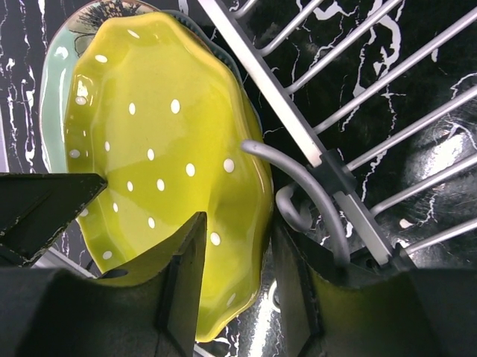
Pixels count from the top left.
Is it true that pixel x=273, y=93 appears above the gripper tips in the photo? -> Yes.
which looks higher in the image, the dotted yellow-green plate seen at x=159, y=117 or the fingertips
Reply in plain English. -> The dotted yellow-green plate seen at x=159, y=117 is higher in the image.
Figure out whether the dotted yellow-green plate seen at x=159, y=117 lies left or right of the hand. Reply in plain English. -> To line up with the dotted yellow-green plate, the gripper must shift left.
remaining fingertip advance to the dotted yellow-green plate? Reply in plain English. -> Along the tool axis, the dotted yellow-green plate sits beyond the tool tip by 6.0 centimetres.
